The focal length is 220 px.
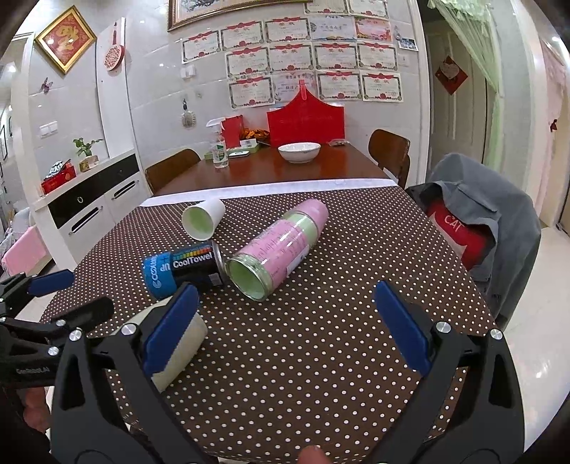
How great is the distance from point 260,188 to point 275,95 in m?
0.879

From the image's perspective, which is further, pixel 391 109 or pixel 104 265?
pixel 391 109

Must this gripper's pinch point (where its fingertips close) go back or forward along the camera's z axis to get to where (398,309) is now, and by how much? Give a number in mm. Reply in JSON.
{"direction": "back", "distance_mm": 47}

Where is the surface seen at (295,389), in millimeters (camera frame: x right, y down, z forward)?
(9, 164, 168)

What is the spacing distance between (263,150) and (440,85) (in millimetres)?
2043

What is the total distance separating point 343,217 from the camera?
44.1 cm

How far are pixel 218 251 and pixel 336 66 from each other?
1.314 meters

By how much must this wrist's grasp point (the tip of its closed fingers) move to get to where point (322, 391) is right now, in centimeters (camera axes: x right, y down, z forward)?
(3.4, 12.8, 3.4)

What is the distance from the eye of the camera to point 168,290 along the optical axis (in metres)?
0.258

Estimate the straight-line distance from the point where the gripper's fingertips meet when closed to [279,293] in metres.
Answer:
0.170

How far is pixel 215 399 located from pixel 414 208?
0.500m

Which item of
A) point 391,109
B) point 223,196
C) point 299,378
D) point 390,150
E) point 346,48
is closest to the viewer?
point 299,378

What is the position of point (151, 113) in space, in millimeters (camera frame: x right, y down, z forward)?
(-985, -780, 1248)

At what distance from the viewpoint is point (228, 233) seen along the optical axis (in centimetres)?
43.6

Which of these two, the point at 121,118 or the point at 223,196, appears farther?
the point at 121,118

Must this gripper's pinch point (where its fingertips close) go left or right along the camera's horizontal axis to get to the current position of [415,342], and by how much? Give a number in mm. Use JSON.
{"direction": "right", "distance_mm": 49}

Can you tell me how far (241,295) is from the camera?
290 millimetres

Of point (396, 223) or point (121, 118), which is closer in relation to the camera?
point (396, 223)

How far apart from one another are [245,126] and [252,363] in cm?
135.3

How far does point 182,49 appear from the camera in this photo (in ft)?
3.326

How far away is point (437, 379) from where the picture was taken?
40 mm

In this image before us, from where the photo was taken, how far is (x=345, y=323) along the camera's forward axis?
23.2cm

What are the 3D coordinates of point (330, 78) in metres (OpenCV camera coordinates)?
(0.270, -0.861, 1.119)

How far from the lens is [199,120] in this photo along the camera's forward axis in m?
1.282

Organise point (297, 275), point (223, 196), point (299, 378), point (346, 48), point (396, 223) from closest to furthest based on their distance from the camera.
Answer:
1. point (299, 378)
2. point (297, 275)
3. point (396, 223)
4. point (223, 196)
5. point (346, 48)

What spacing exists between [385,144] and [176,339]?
113.1cm

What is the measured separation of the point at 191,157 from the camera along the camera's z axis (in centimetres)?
113.4
